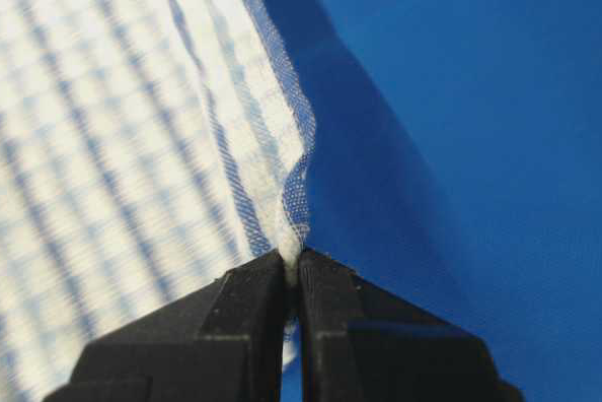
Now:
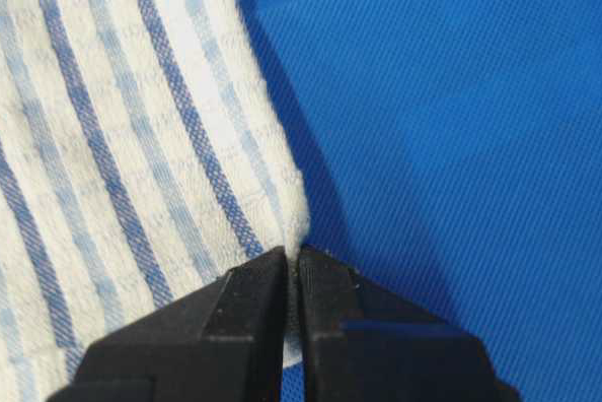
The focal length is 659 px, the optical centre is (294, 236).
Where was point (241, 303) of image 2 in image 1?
on the gripper
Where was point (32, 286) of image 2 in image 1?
out of view
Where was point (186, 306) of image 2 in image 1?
on the gripper
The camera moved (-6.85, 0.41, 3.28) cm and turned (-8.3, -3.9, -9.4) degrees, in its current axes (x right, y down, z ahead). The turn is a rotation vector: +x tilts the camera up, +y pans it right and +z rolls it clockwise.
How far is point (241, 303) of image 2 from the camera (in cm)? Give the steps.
In image 1: it moves with the camera, so can't triangulate
Depth by eye: about 10.6 cm
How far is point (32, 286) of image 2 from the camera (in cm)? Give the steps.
In image 1: out of view, so can't triangulate
Depth by eye: about 17.4 cm
